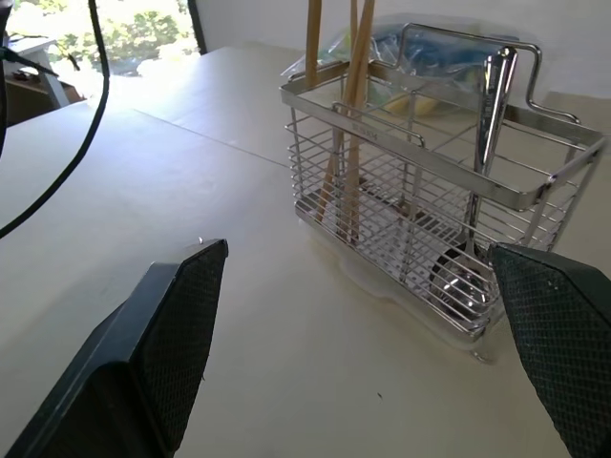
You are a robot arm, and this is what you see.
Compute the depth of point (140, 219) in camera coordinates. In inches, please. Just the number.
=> 16.5
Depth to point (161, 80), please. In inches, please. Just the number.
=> 31.2
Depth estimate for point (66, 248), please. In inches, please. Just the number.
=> 15.4
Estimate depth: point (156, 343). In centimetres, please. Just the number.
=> 6.2
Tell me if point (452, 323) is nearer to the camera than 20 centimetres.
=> no
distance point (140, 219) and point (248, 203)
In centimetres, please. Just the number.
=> 12.1
